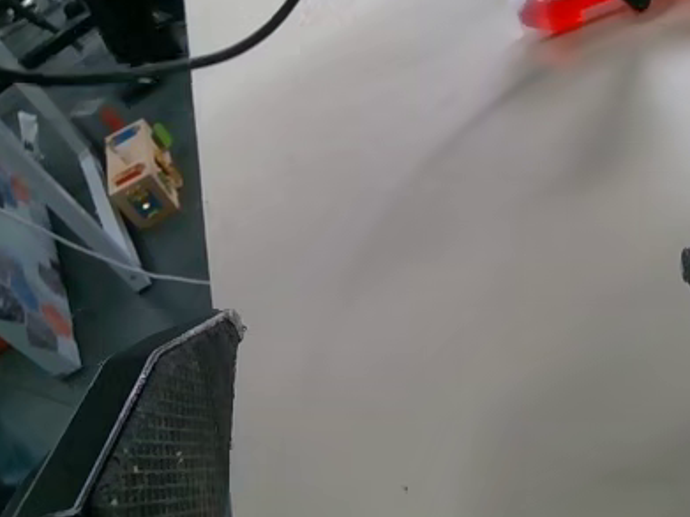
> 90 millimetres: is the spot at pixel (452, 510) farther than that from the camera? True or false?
true
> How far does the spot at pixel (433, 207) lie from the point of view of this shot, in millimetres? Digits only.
307
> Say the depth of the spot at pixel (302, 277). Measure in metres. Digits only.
0.303
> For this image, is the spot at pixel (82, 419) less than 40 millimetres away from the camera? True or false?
false
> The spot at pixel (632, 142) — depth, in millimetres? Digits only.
293
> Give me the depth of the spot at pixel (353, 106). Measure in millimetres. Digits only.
383
